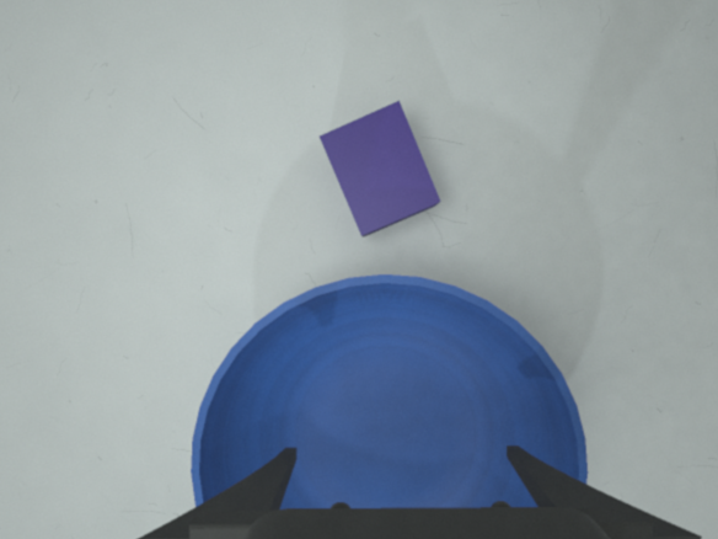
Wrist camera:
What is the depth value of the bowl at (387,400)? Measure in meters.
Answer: 0.17 m
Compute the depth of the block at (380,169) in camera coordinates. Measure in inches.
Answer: 6 in
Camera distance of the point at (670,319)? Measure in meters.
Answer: 0.17 m
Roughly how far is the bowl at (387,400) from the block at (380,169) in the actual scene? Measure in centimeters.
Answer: 9 cm
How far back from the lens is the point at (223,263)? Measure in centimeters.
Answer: 18 cm
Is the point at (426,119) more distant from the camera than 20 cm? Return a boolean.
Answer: false
